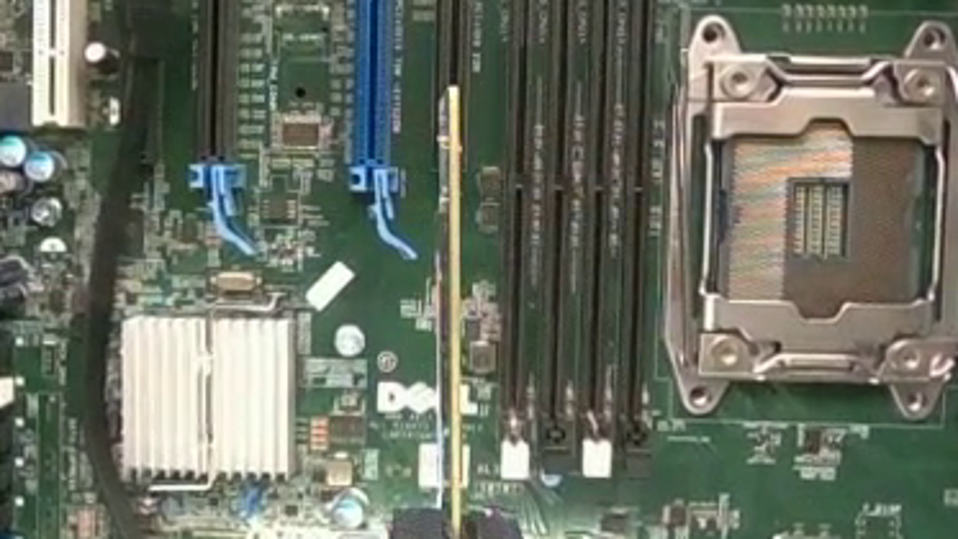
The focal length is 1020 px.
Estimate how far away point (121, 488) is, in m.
0.271
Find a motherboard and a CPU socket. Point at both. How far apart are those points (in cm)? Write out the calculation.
Motherboard: at (633, 29), depth ≈ 26.0 cm
CPU socket: at (820, 178), depth ≈ 25.9 cm
Offset across the image ≈ 6.1 cm
Depth offset = 26.0 − 25.9 = 0.1 cm
Total distance = √(offset across the image² + depth offset²) = √(6.1² + 0.1²) = 6.1 cm
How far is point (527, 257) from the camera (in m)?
0.264
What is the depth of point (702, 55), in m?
0.260
